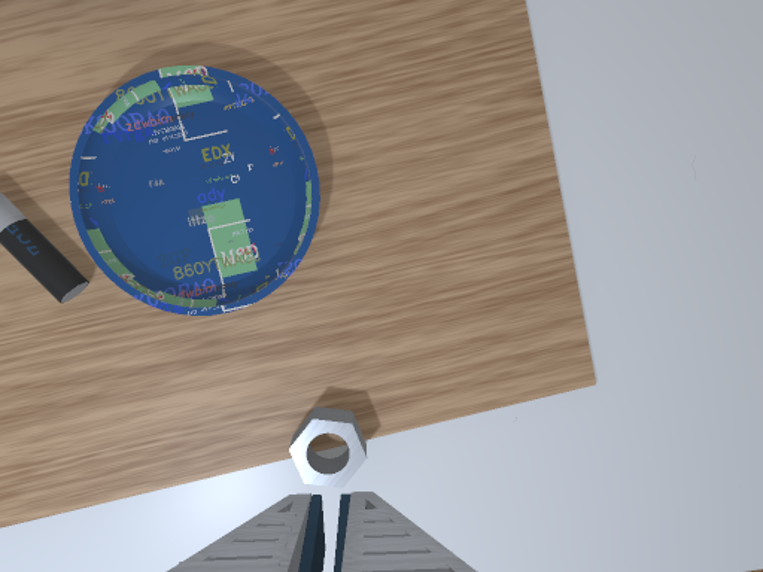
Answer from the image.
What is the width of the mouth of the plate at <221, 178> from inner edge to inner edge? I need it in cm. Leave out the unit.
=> 12.3
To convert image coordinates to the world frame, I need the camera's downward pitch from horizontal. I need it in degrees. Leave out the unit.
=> 83
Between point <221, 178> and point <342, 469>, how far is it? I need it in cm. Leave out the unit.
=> 17.8
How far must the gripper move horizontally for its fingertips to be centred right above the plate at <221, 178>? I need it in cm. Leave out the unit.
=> 10.9
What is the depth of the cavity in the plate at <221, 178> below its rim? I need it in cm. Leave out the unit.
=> 1.3
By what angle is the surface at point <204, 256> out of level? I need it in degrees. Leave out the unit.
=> 0
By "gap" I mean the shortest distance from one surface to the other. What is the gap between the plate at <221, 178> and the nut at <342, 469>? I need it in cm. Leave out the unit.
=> 7.2
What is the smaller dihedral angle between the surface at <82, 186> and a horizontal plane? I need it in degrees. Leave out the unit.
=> 59
